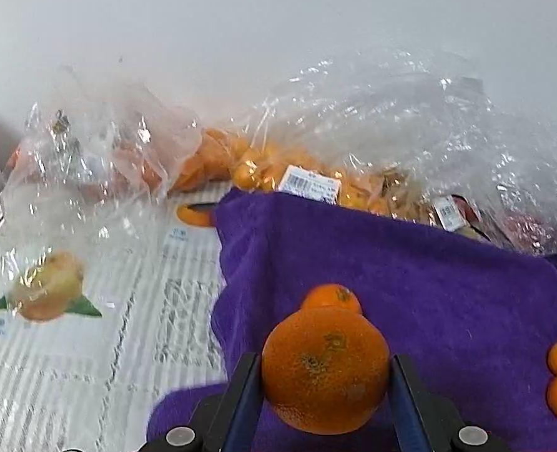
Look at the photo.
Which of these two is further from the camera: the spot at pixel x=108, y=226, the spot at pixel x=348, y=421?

spot at pixel x=108, y=226

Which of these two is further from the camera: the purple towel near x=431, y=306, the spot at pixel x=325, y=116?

spot at pixel x=325, y=116

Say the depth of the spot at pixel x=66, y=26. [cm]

37.3

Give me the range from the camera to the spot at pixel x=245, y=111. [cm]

41.5

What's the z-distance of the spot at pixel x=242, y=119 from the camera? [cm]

41.3

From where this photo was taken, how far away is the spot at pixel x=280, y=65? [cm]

41.9

